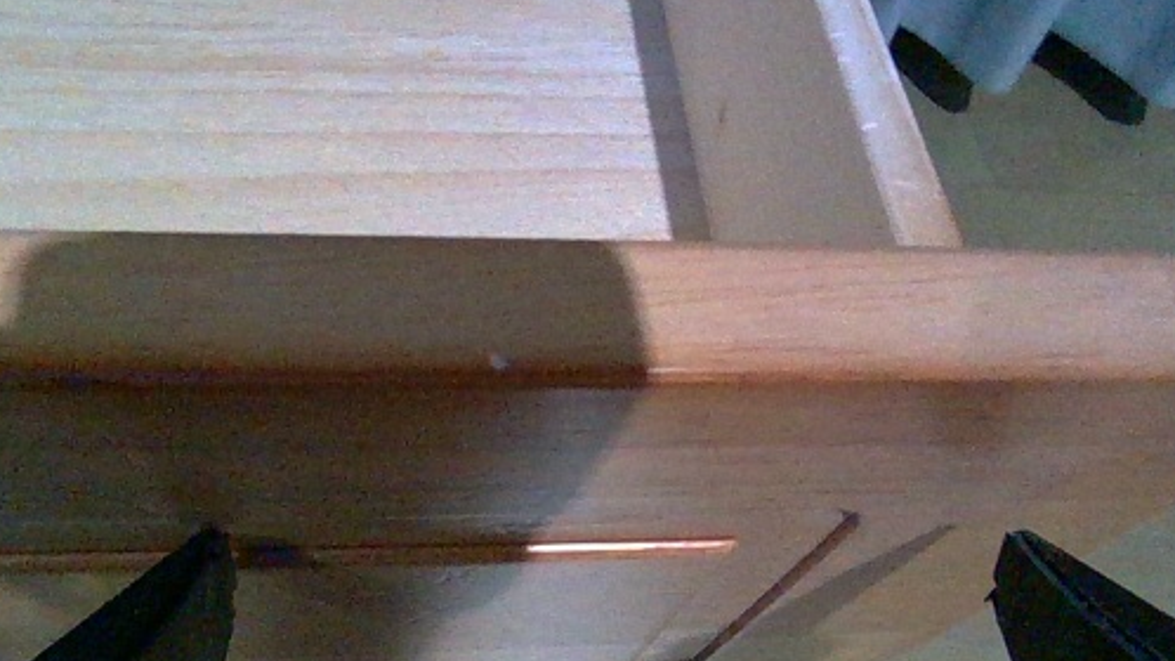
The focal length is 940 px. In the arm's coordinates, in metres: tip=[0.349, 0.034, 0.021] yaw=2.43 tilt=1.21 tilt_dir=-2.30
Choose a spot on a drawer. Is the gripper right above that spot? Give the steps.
Drawer: at (487, 463)
Spot straight below the gripper: (605, 566)
Offset right in the image ≈ -0.013 m
Offset up in the image ≈ 0.002 m
Image right, in the arm's axes = (cos(yaw), sin(yaw)) = (cos(2.43), sin(2.43)) = (-0.757, 0.653)
Image up, in the arm's axes = (-sin(yaw), cos(yaw)) = (-0.653, -0.757)
Move = offset right × image right + offset up × image up = -0.013 × (-0.757, 0.653) + 0.002 × (-0.653, -0.757) = (0.009, -0.010) m
Goal = tip + move = (0.349, 0.034) + (0.009, -0.010) = (0.358, 0.024) m
Length of the move = √(0.009² + (-0.010)²) = 0.013 m
Lined up (within 0.02 m)? 0.013 < 0.02, so yes
